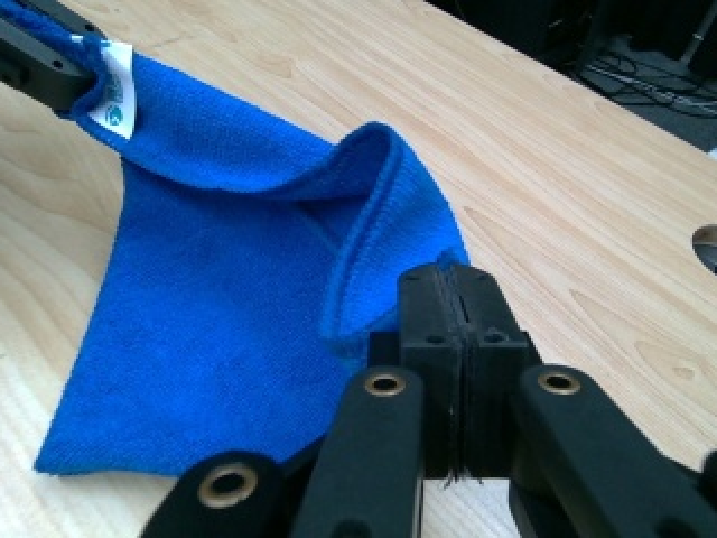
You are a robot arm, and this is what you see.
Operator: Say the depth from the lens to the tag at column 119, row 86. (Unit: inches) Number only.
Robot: 7.4
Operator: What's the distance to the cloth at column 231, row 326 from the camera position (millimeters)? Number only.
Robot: 218
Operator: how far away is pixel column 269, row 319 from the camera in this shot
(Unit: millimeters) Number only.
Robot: 219
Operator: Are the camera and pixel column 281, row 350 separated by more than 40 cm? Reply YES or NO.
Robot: NO.
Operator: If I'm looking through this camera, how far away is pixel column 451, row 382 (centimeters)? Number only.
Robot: 7.8
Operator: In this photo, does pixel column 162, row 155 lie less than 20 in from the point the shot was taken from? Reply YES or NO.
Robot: YES.
